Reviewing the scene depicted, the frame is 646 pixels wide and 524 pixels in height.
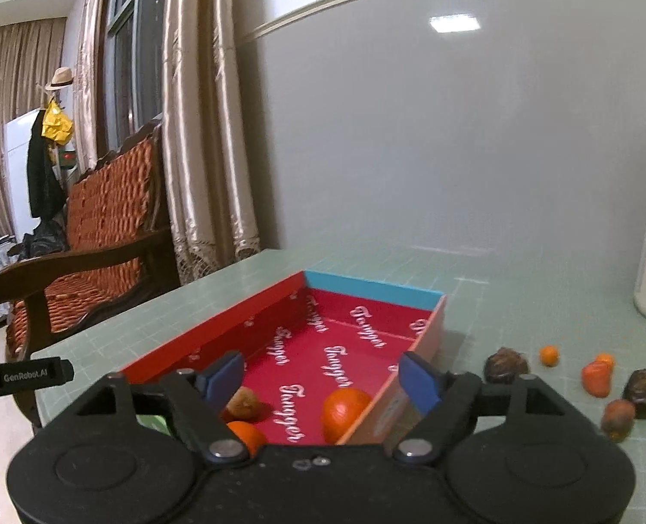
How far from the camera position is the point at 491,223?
0.466 meters

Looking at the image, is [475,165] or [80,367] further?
[475,165]

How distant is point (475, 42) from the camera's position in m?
0.384

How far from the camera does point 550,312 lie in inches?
12.57

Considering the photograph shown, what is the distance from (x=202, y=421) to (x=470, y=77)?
21.72 inches

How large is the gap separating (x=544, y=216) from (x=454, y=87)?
0.249m

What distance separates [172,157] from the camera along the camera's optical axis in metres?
0.648

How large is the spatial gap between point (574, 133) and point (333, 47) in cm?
46.3

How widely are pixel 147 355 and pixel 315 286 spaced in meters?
0.202

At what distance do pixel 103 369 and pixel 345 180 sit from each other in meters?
0.517

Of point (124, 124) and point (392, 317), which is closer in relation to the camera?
point (392, 317)

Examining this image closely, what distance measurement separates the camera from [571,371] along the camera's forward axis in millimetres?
216

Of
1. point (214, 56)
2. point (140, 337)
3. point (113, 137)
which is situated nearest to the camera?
point (140, 337)

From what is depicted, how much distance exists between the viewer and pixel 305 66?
0.581 meters

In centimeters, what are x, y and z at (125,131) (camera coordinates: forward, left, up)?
(154.9, 118.2, 80.6)

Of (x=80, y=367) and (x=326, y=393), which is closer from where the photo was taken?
(x=326, y=393)

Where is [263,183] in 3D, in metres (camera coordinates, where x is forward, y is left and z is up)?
(0.735, 0.141, 0.186)

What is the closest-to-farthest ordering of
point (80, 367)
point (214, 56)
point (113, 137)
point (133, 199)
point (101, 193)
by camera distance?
point (80, 367)
point (214, 56)
point (133, 199)
point (101, 193)
point (113, 137)

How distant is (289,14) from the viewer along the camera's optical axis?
1.825 ft

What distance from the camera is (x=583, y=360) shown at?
22.6 centimetres

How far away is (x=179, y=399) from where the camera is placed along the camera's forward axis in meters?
0.072

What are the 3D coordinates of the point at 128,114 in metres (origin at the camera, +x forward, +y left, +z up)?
(1.530, 1.166, 0.914)

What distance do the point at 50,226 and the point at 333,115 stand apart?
1959 mm
